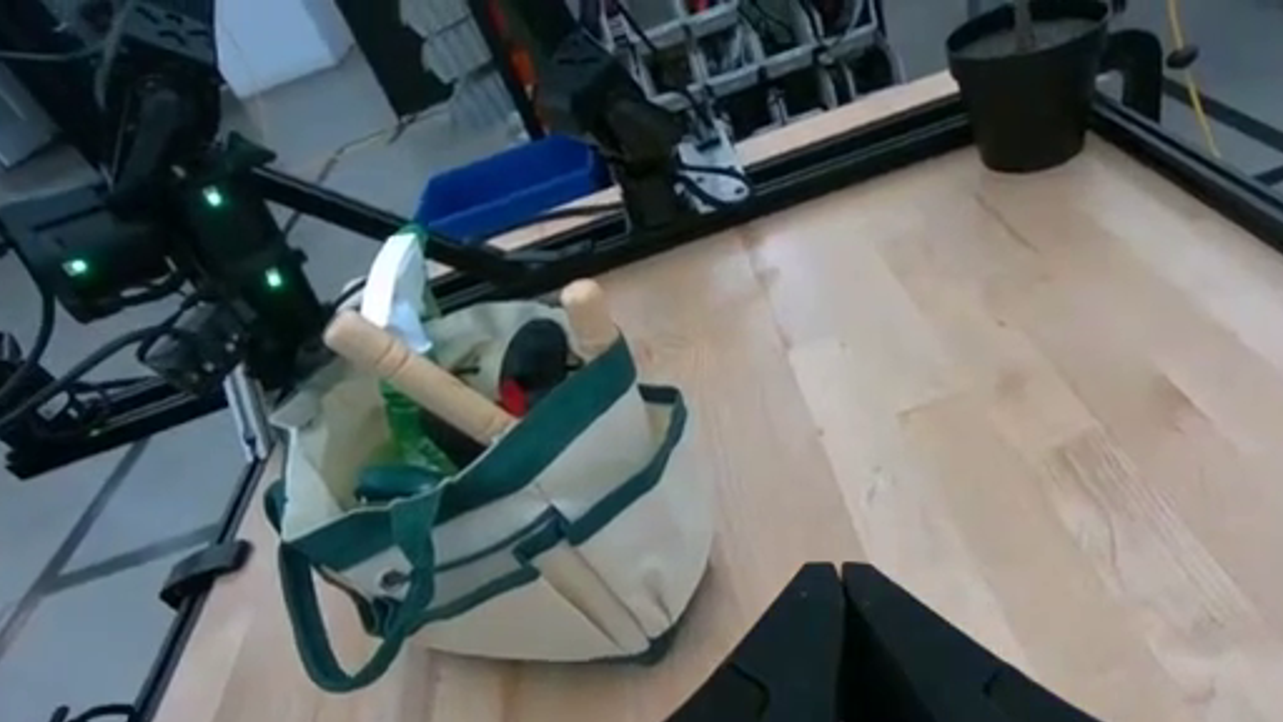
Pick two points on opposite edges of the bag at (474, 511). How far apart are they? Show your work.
Real span ≈ 17.6 cm
Edge pixels: (279, 533), (707, 486)
Span in the image = √((707 - 279)² + (533 - 486)²) = 431 px
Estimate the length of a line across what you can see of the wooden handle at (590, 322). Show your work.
Real span ≈ 2.9 cm
Edge pixels: (574, 282), (602, 351)
Span in the image = √((602 - 574)² + (351 - 282)²) = 74 px
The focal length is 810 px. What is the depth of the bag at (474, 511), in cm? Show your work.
Distance = focal length · real span / span in the image = 810 · 17.6 / 431 = 33.1 cm
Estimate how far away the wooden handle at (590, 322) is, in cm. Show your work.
Distance = focal length · real span / span in the image = 810 · 2.9 / 74 = 31.7 cm
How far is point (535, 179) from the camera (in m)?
2.529
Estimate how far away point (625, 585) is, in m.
0.346
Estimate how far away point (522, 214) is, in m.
2.248
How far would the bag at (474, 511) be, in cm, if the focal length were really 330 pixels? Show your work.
Distance = focal length · real span / span in the image = 330 · 17.6 / 431 = 13.5 cm
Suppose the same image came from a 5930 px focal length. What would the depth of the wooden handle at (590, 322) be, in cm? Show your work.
Distance = focal length · real span / span in the image = 5930 · 2.9 / 74 = 232.4 cm
